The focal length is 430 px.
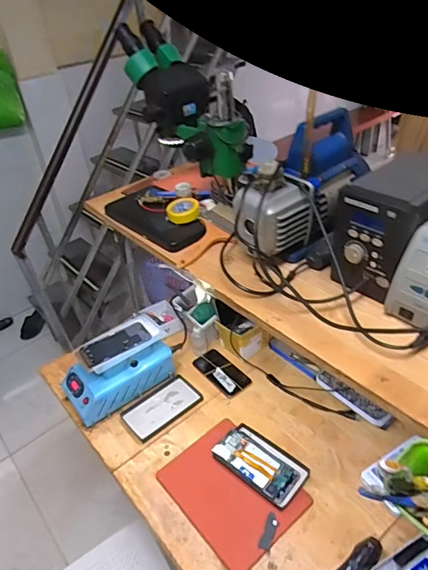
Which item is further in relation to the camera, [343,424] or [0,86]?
[0,86]

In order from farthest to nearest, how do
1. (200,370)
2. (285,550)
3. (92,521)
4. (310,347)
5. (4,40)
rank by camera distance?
(4,40) > (92,521) > (200,370) > (285,550) > (310,347)

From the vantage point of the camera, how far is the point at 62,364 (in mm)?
1136

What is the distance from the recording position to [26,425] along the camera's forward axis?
5.719ft

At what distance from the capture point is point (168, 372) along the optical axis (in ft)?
3.404

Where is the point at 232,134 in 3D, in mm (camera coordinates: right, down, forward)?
(33, -270, 765)

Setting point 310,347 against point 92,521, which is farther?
point 92,521

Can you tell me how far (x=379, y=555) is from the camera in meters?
0.703

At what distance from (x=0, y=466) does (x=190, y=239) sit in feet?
4.563

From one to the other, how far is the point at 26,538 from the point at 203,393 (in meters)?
0.959

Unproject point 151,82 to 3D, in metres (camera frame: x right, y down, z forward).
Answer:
(-0.117, -0.378, 0.795)

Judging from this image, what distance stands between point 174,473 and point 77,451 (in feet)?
3.001

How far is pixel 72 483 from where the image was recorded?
4.854 ft

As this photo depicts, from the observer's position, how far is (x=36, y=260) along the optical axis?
5.020ft

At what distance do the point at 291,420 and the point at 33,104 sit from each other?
64.75 inches

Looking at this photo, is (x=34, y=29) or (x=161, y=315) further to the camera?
(x=34, y=29)

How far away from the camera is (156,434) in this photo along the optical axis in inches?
36.62

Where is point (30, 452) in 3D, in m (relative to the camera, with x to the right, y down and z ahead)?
(-0.714, 0.653, 1.665)

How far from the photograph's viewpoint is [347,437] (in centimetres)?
88.9

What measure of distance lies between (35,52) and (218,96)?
1304 mm

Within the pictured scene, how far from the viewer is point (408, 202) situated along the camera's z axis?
539 mm

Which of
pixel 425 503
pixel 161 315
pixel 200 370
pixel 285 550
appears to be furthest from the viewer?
pixel 161 315

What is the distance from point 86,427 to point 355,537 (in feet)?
1.925
